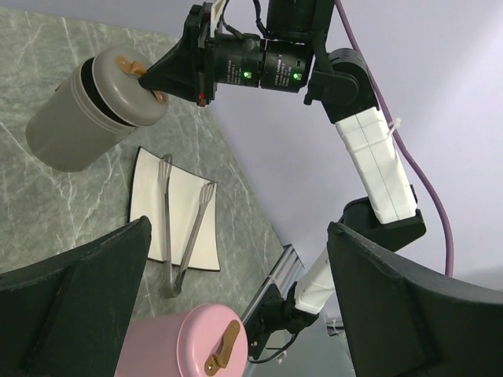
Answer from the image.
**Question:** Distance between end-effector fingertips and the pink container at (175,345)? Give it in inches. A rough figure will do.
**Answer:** 11 in

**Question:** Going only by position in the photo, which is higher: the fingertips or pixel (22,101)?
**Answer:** pixel (22,101)

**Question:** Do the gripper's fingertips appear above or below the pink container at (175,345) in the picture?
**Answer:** above

